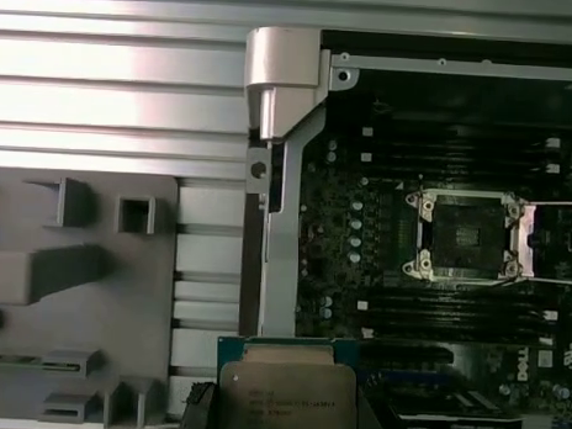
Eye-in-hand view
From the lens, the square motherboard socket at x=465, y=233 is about 401 millimeters away.
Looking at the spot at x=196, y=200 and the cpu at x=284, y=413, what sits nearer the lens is the cpu at x=284, y=413.
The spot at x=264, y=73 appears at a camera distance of 247 millimeters.
